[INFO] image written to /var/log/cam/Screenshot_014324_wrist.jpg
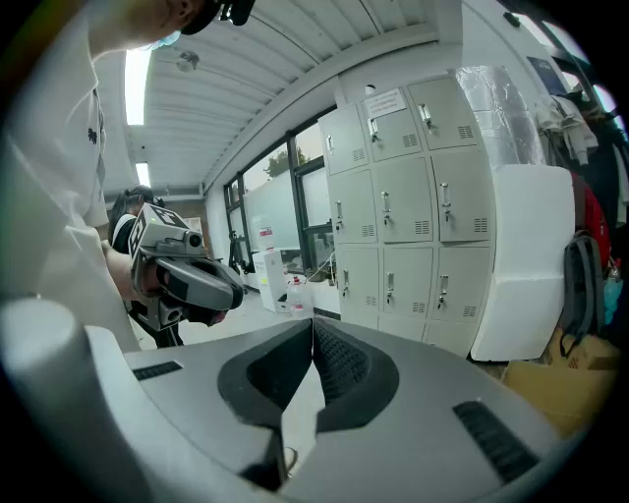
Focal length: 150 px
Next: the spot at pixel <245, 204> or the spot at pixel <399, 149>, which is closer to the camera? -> the spot at pixel <399, 149>
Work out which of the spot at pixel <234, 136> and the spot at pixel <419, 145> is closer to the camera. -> the spot at pixel <419, 145>
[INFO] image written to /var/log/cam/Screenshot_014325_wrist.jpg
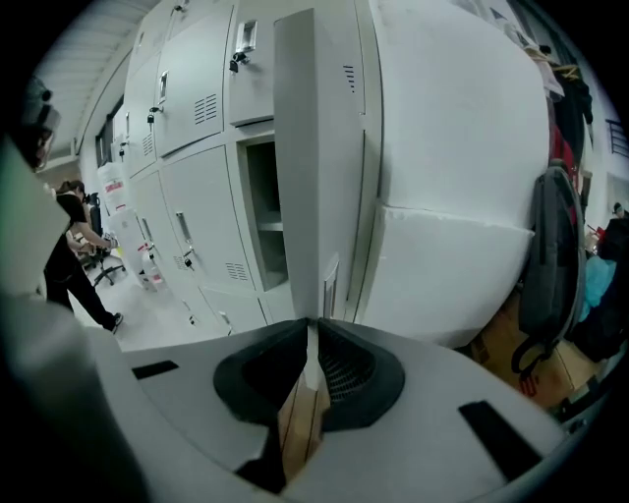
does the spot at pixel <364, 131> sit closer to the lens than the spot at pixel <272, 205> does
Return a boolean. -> true
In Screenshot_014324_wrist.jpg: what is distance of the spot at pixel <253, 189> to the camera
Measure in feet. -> 9.3 feet
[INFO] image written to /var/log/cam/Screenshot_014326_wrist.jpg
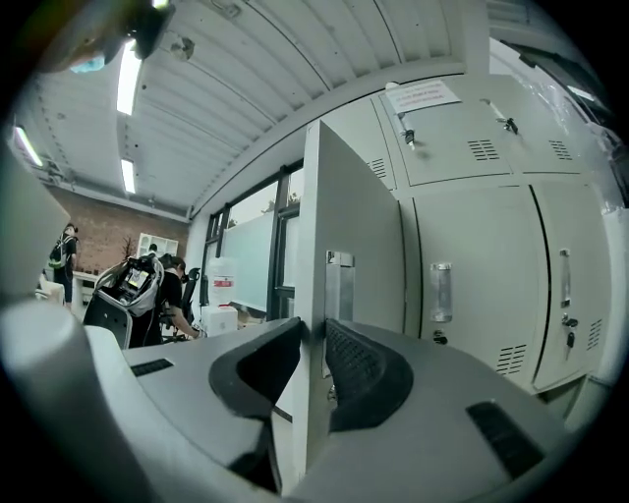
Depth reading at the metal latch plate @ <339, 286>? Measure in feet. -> 0.4 feet
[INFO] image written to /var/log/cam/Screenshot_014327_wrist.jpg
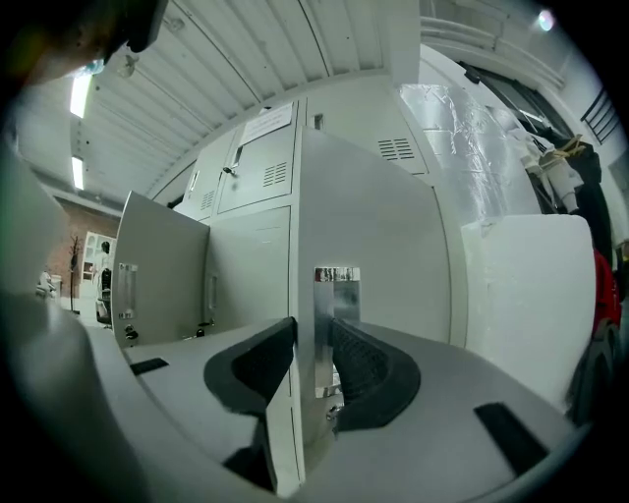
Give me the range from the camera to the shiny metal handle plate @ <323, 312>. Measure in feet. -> 0.4 feet
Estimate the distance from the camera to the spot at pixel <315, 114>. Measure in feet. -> 1.2 feet
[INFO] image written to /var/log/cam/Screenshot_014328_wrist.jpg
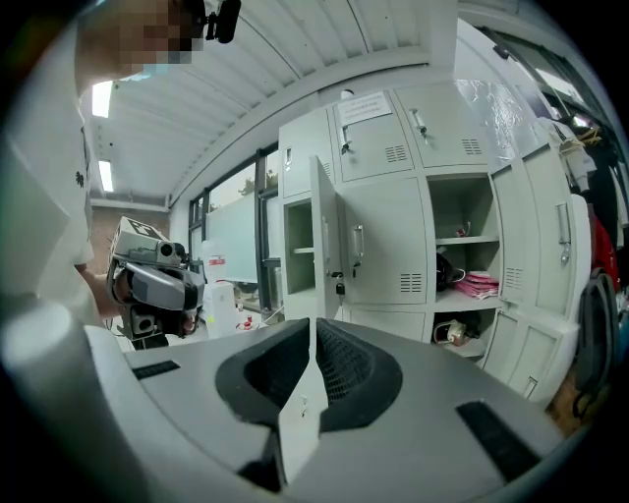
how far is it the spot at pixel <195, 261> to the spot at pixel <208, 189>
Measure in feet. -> 5.2 feet
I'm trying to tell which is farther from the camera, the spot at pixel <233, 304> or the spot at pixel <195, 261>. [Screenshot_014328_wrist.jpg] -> the spot at pixel <195, 261>
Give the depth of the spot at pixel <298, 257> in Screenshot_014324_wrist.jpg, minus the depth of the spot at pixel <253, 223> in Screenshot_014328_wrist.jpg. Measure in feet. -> 1.6 feet
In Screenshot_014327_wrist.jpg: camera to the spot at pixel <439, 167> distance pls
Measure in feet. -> 0.7 feet
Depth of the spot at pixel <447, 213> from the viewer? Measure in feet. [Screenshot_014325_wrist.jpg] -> 0.7 feet
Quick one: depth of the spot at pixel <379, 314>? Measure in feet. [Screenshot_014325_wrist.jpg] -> 1.1 feet
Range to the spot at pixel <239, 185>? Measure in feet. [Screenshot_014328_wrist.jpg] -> 7.0 feet
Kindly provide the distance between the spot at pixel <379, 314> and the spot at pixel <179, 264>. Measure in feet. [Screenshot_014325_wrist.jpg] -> 2.4 feet
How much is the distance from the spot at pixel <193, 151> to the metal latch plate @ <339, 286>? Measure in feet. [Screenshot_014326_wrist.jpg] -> 9.3 feet
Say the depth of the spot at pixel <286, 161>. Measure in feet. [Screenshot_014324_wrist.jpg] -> 7.0 feet
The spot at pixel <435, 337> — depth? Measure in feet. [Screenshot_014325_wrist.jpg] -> 1.2 feet
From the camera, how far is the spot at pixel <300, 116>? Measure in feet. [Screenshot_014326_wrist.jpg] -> 4.1 feet
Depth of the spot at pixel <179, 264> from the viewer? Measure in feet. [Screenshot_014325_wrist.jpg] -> 1.6 feet
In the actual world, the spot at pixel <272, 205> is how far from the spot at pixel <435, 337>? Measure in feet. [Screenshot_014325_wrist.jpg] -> 2.4 feet
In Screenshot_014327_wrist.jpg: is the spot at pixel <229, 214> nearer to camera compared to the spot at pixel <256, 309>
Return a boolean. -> false
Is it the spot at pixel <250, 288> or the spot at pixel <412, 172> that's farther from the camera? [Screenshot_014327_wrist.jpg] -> the spot at pixel <250, 288>
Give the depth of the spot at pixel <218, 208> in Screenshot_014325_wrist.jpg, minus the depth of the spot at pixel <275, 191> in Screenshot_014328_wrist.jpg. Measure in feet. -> -4.2 feet
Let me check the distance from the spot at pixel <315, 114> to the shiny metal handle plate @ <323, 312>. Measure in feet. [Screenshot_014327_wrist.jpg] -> 1.7 feet
